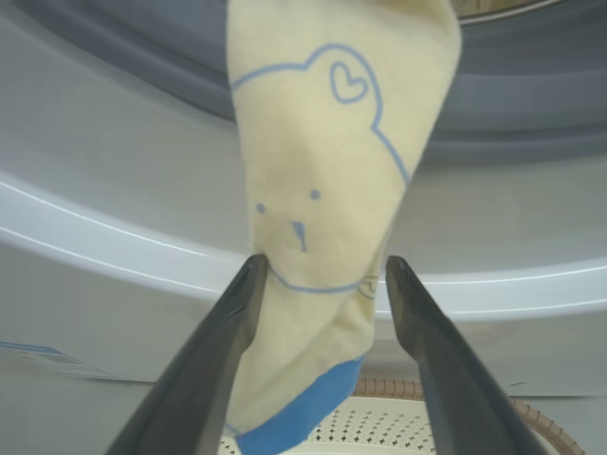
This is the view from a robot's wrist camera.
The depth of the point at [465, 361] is 0.062 m.
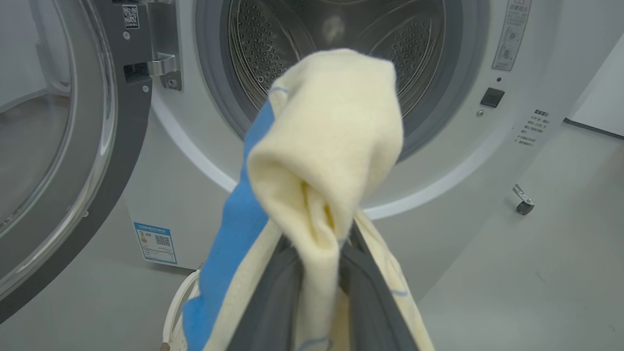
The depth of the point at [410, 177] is 0.408 m.
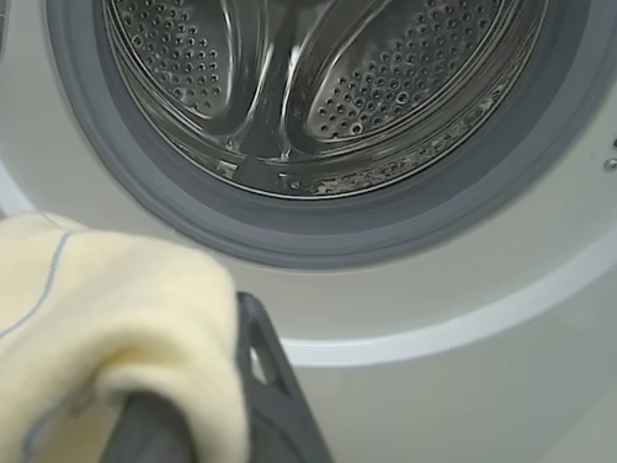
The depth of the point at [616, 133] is 0.396 m.
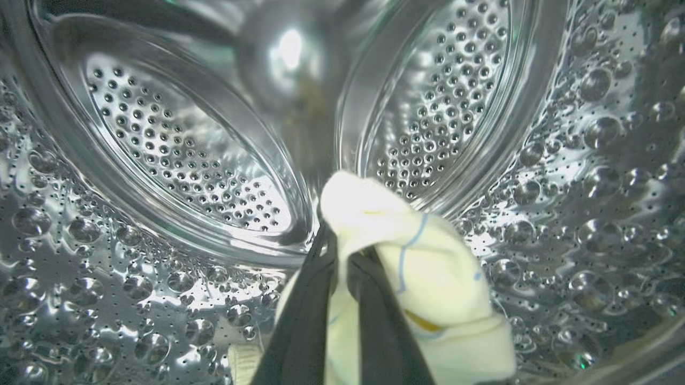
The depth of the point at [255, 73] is 0.272 m.
